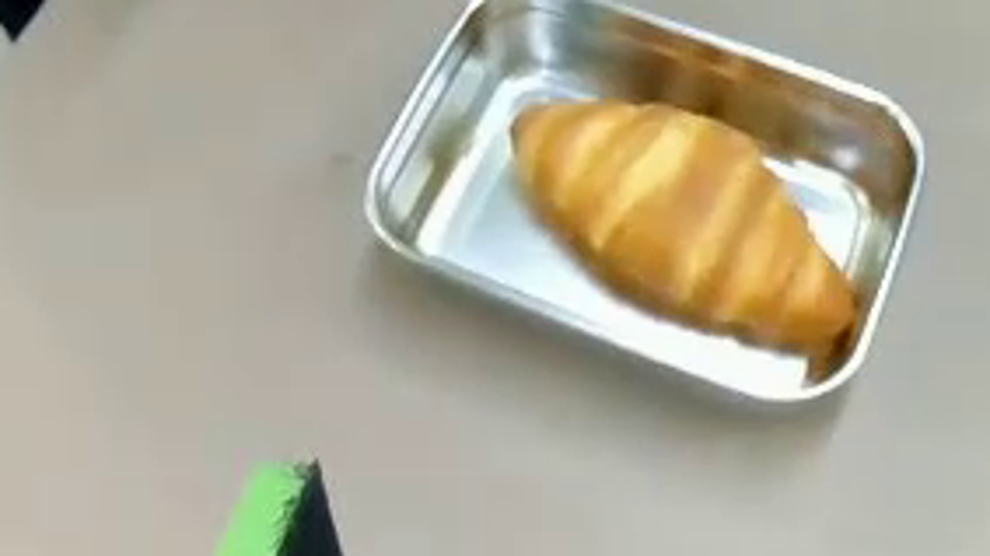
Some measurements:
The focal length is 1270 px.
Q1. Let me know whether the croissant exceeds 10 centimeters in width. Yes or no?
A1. No.

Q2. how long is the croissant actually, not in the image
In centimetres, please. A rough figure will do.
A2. Approximately 14 centimeters.

